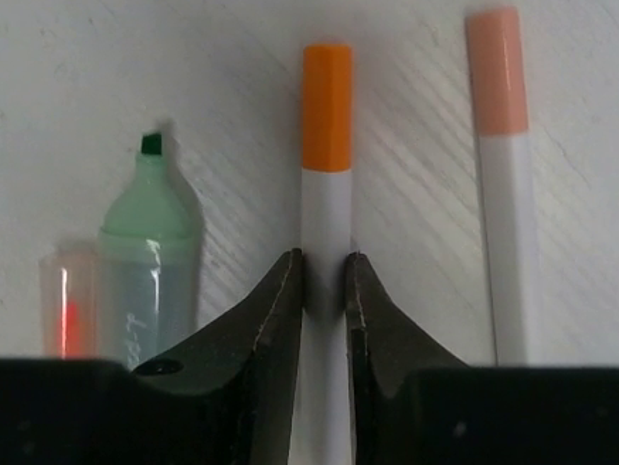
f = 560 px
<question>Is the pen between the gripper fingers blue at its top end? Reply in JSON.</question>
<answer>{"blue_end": false, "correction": "The top end of that pen is orange."}</answer>
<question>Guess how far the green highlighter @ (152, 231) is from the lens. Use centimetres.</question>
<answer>About 14.4 centimetres.</answer>
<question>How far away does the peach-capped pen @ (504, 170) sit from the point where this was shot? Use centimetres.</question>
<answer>It's about 14.0 centimetres away.</answer>
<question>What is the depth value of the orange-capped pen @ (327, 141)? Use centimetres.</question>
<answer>Maybe 13.7 centimetres.</answer>
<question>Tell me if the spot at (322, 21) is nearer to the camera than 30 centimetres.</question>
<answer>Yes</answer>
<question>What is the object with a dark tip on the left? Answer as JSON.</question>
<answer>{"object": "green highlighter"}</answer>
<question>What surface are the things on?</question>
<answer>They are lying on a plain whitish-grey surface.</answer>
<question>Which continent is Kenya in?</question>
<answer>Kenya is in Africa.</answer>
